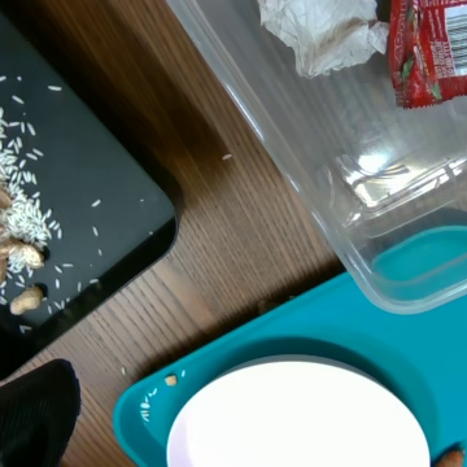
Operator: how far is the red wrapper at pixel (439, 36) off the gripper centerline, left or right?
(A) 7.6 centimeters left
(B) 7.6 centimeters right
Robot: B
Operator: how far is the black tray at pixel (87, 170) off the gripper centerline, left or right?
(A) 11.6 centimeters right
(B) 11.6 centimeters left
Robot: B
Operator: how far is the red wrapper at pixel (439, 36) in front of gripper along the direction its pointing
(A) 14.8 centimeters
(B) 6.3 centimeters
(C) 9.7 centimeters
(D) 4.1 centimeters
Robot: A
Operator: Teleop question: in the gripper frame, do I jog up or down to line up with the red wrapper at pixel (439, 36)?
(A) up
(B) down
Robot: A
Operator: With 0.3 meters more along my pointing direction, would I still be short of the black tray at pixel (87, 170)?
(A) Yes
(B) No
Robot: B
